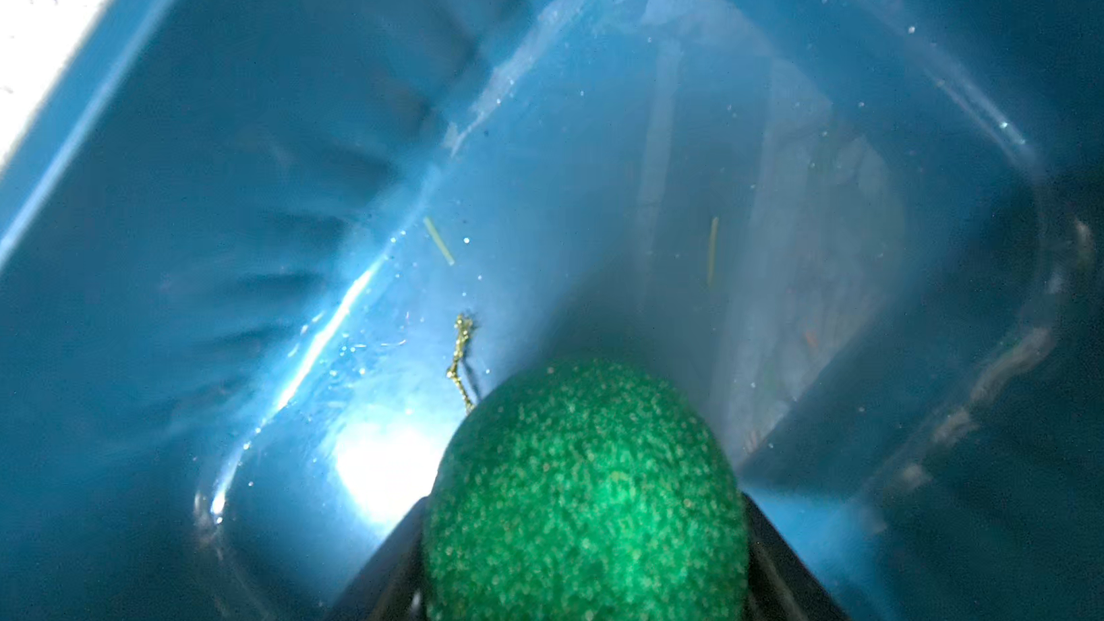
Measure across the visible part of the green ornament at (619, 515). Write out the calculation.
True size ≈ 4.9 cm
Endpoints: (427, 515), (744, 515)
Apparent size = 744 - 427 = 317 px
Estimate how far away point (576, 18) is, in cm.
10.4
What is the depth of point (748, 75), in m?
0.105
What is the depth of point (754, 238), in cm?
11.0
